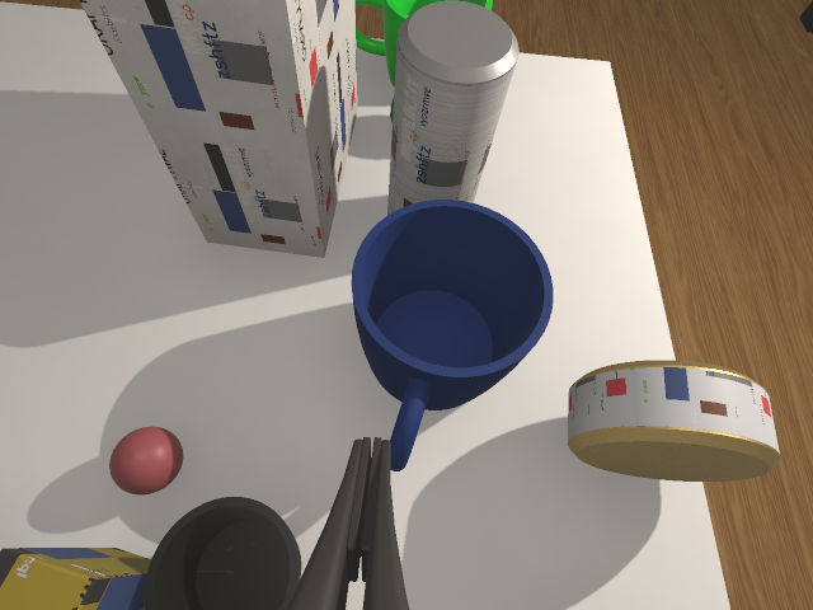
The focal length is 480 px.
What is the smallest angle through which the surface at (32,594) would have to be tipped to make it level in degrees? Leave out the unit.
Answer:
0
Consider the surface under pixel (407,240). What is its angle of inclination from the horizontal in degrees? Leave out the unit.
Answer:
87
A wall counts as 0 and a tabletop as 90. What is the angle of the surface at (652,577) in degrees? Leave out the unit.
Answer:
90
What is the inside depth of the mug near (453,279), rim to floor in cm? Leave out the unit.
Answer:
7.4
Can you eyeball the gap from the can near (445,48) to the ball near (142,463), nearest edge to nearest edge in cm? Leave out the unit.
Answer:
16.9
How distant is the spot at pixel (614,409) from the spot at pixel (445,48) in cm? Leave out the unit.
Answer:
16.7
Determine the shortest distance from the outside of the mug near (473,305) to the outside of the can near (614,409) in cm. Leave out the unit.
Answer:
2.9
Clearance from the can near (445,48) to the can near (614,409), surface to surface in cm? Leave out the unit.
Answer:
11.3
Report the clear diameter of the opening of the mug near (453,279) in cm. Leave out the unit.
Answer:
8.2
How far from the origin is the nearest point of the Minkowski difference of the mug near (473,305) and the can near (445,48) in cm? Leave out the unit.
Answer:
1.8
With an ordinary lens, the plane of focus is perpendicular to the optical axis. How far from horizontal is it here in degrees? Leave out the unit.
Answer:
27
